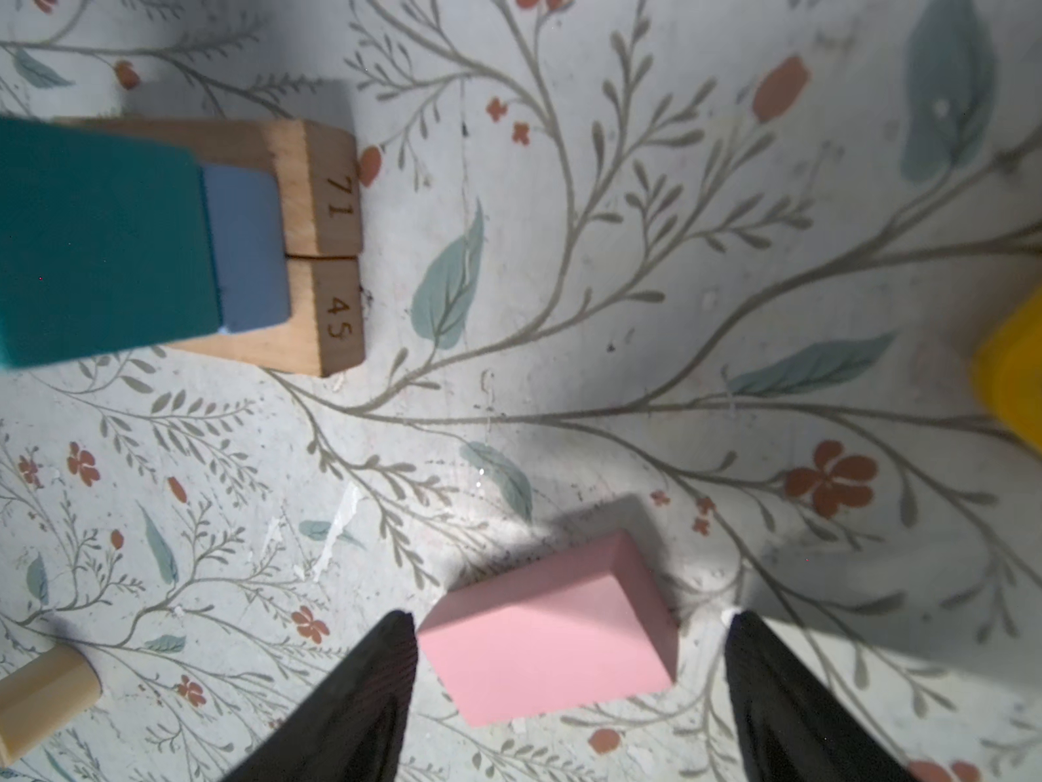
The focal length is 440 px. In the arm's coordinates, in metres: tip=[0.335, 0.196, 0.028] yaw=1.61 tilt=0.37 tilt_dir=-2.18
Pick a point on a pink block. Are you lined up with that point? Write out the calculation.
Pink block: at (547, 630)
Going straight down, the gripper lands at: (574, 618)
Gap right in the picture ≈ -0.006 m
Gap up in the picture ≈ -0.006 m
Picture right, in the arm's axes = (cos(yaw), sin(yaw)) = (cos(1.61), sin(1.61)) = (-0.039, 0.999)
Picture up, in the arm's axes = (-sin(yaw), cos(yaw)) = (-0.999, -0.039)
Move = gap right × picture right + gap up × picture up = -0.006 × (-0.039, 0.999) + (-0.006) × (-0.999, -0.039) = (0.006, -0.006) m
New position = tip + move = (0.335, 0.196) + (0.006, -0.006) = (0.341, 0.190) m
Length of the move = √(0.006² + (-0.006)²) = 0.008 m
Lined up (within 0.02 m)? 0.008 < 0.02, so yes
